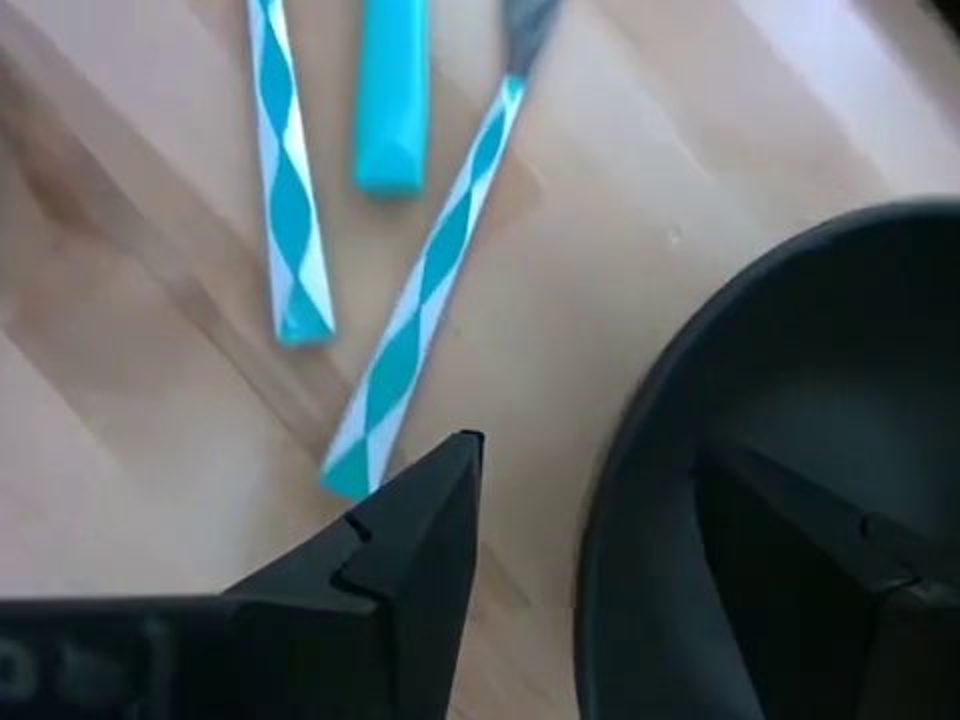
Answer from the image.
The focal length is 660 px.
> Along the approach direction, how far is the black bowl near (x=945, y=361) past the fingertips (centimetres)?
5.7
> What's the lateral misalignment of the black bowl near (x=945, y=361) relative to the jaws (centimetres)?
right by 9.2
